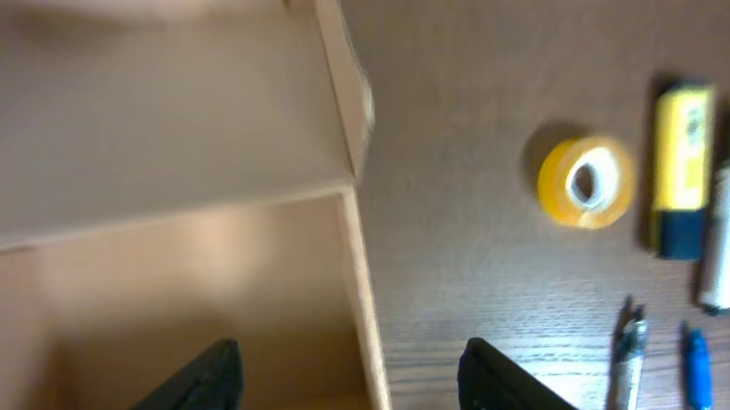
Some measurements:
If the end effector should aim straight at the blue pen, what in-plane move is needed? A rough figure will do. Spell it out.
=> Twenty-three centimetres right, thirteen centimetres down
Approach-axis distance from fingertips to the blue pen, please. A rough figure will do. Spell it out.
=> Thirteen centimetres
